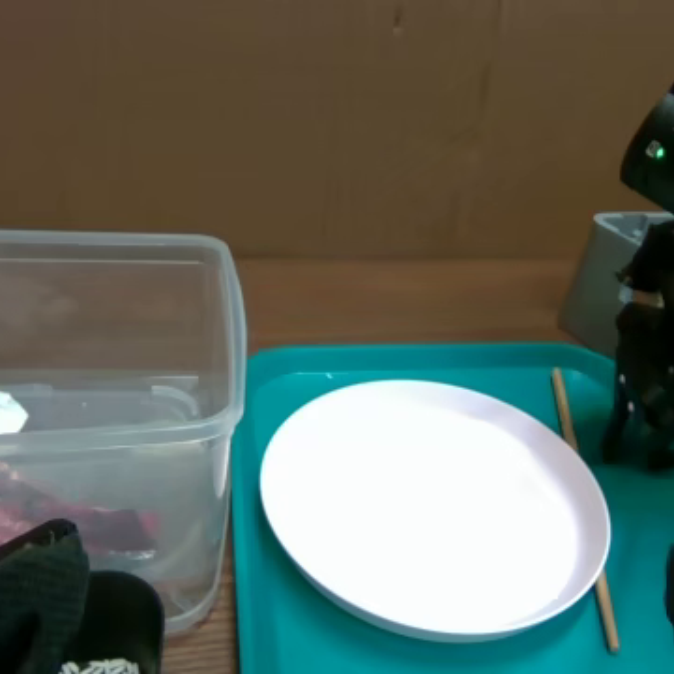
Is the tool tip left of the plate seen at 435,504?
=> yes
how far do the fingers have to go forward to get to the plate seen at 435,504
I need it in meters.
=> 0.190 meters
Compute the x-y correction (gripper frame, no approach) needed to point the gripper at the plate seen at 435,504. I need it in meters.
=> right 0.031 meters, then down 0.157 meters
